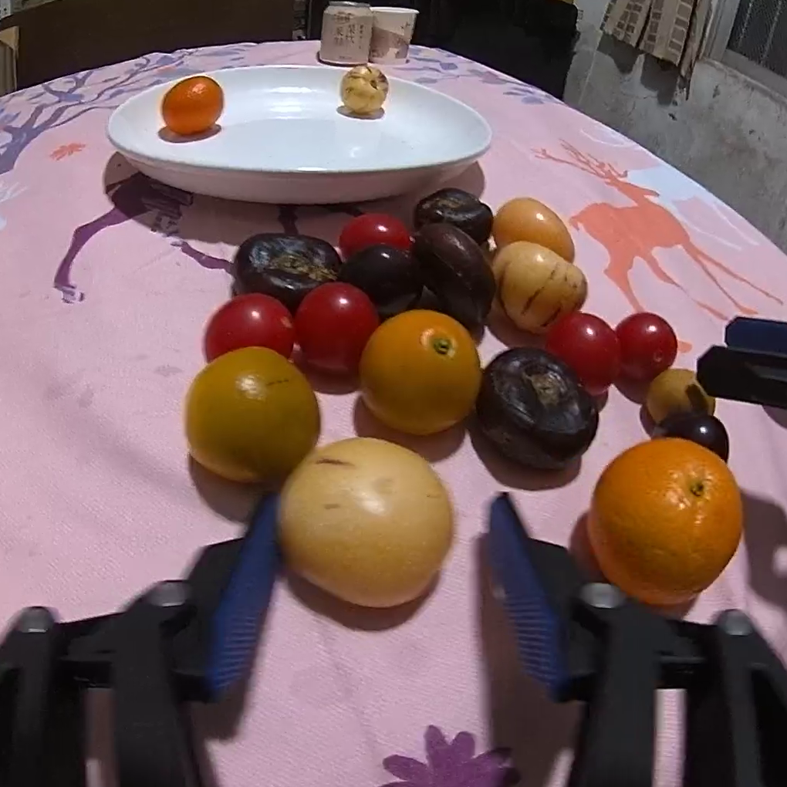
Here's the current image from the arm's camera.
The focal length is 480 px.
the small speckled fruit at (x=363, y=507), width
About 1.6in, judging by the image.
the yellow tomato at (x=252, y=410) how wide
About 1.4in, judging by the image.
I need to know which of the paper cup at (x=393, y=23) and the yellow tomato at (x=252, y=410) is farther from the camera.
My answer is the paper cup.
